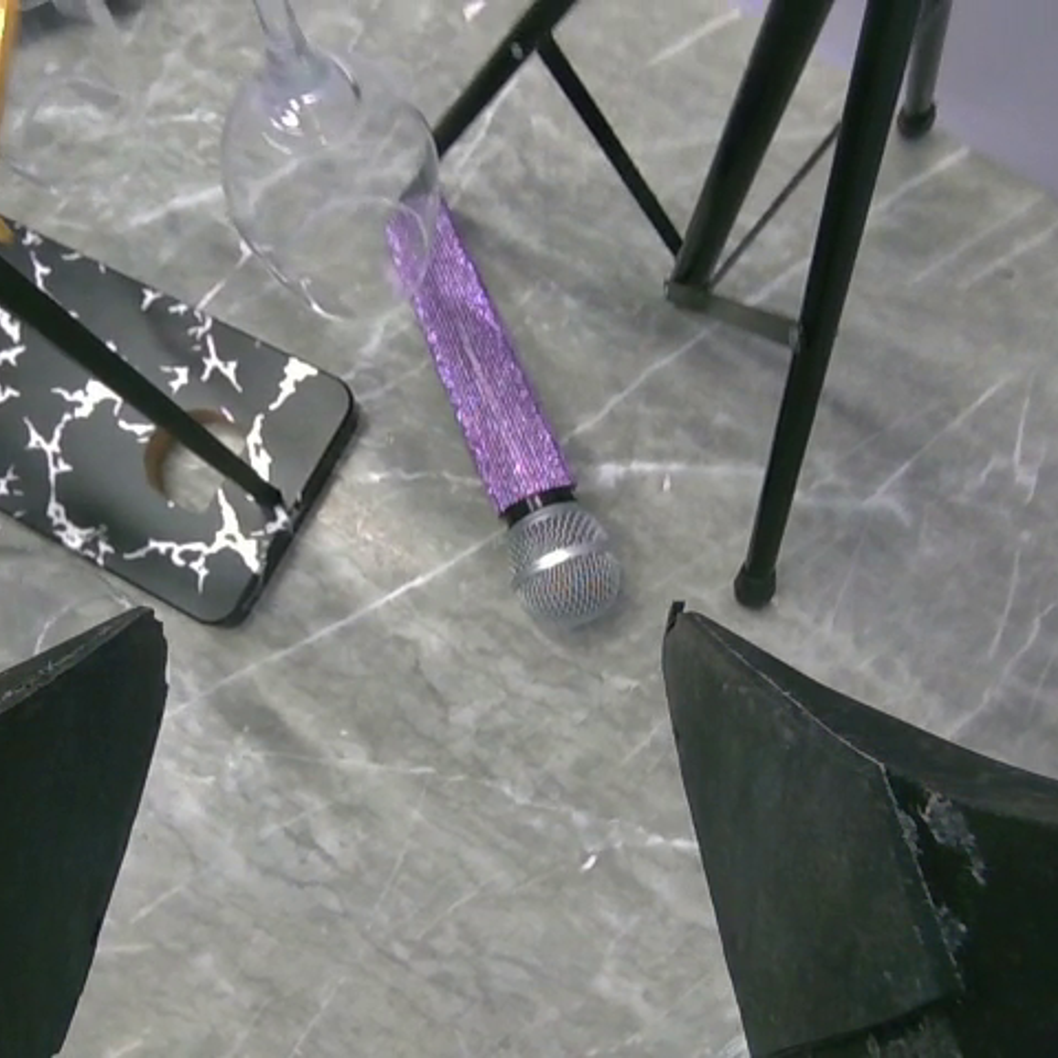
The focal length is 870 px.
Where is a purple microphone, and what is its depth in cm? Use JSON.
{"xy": [567, 574], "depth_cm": 38.3}
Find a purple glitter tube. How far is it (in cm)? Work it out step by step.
Location: (512, 446)
Opposite edges: (440, 376), (512, 344)
Size in pixels = √((512 − 440)² + (376 − 344)²) = 79 px
Real size ≈ 3.9 cm
Depth = focal length × real size / size in pixels = 870 × 3.9 / 79 = 42.9 cm
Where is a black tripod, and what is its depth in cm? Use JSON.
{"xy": [904, 31], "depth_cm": 22.0}
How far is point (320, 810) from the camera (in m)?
0.41
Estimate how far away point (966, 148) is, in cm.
46.9
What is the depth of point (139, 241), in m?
0.49
